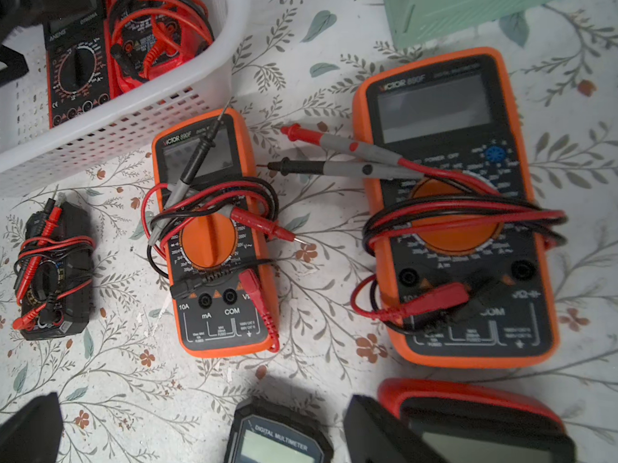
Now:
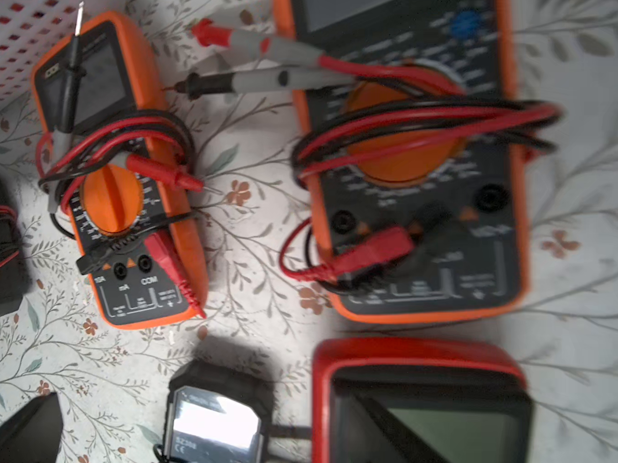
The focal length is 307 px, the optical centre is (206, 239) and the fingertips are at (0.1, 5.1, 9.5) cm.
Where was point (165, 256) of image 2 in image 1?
[255, 290]
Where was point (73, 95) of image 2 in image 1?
[201, 158]
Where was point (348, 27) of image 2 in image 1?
[414, 144]
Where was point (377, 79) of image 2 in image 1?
[439, 178]
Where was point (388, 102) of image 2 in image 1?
[446, 194]
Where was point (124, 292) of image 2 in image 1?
[206, 320]
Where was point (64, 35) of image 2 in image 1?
[187, 117]
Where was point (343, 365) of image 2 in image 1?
[413, 397]
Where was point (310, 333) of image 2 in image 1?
[365, 379]
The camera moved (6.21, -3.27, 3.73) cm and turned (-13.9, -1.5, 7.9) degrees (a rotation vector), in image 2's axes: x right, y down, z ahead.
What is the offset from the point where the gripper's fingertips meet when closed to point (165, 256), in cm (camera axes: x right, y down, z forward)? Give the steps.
Match in image 1: (255, 290)
Lens distortion: small
Corrected for the turn = (255, 290) rotated by (13.9, 1.5, -7.9) degrees = (264, 208)
Shift in x = 264 - 165 = 99 px
Pixels from centre = 264 - 206 = 58 px
Depth = (focal length * move right - pixels from centre * move ahead) / shift = (307 * 6.21 - 58 * 3.73) / 99 = (1906.47 - 216.34) / 99 = 1690.13 / 99 = 17.1 cm
Right of the camera = (x - centre x) * depth / focal length = (165 - 206) * 17.1 / 307 = -2.3 cm
Down from the camera = (y - centre y) * depth / focal length = (256 - 239) * 17.1 / 307 = 0.9 cm
Offset = (right, down, depth) - fingertips = (-2.3, 0.9, 17.1) - (0.1, 5.1, 9.5) = (-2.4, -4.2, 7.6) cm
Between the fingers? no
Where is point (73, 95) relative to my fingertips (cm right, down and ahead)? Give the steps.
Match in image 1: (201, 158)
Lens distortion: small
Corrected for the turn = (201, 158) rotated by (13.9, 1.5, -7.9) degrees = (191, 72)
Shift in x = 191 - 73 = 118 px
Pixels from centre = 191 - 206 = -15 px
Depth = (focal length * move right - pixels from centre * move ahead) / shift = (307 * 6.21 - (-15) * 3.73) / 118 = (1906.47 - (-55.95)) / 118 = 1962.42 / 118 = 16.6 cm
Right of the camera ~ -7.2 cm
Down from the camera ~ -7.3 cm
Offset = (right, down, depth) - fingertips = (-7.2, -7.3, 16.6) - (0.1, 5.1, 9.5) = (-7.3, -12.4, 7.1) cm
Between the fingers? no
